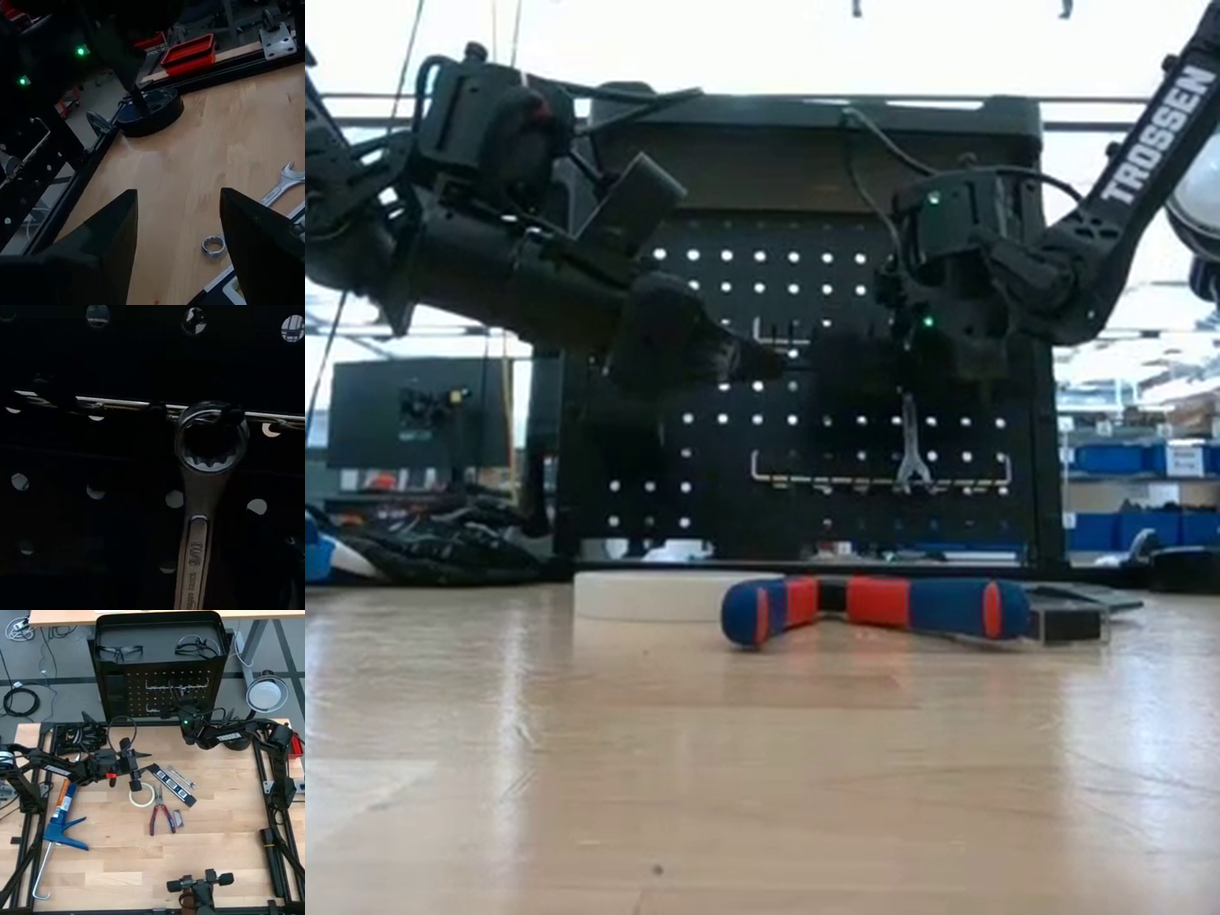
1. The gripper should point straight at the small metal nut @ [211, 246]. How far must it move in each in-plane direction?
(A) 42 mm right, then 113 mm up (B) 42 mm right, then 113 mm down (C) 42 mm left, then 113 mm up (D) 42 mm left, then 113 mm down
(B)
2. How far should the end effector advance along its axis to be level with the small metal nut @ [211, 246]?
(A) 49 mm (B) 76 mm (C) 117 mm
(C)
